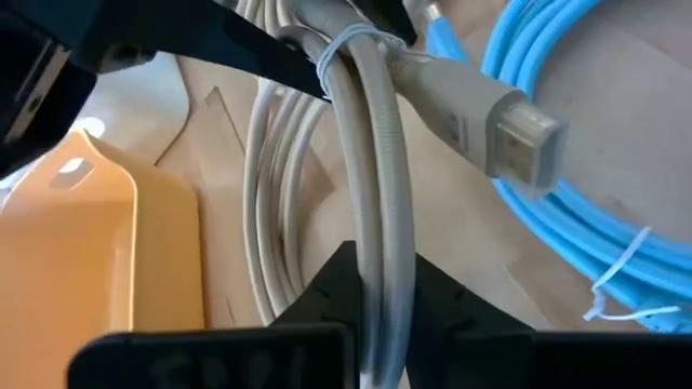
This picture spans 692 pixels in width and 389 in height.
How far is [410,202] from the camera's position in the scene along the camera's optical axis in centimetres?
7.6

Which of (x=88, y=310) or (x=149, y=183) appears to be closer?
(x=149, y=183)

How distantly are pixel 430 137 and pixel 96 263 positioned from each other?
0.28m

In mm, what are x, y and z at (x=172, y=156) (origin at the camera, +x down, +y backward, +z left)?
(-34, -290, 147)

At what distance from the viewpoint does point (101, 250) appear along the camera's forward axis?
0.29 m

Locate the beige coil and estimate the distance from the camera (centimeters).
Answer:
(372, 254), 7.7 centimeters

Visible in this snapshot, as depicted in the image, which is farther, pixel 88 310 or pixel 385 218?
pixel 88 310

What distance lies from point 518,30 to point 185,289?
0.21 metres

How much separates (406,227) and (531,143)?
1.14 inches

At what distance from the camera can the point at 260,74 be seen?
102 mm

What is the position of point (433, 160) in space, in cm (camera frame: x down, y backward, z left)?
(-1.7, -15.9, -3.8)

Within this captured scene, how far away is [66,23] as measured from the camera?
79mm

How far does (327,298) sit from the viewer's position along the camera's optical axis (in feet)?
0.23

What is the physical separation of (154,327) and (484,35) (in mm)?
216

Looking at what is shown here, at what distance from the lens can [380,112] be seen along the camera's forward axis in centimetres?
7.7

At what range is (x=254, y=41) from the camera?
9.8 centimetres

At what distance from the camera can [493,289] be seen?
0.437 feet

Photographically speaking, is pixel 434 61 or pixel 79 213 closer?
pixel 434 61
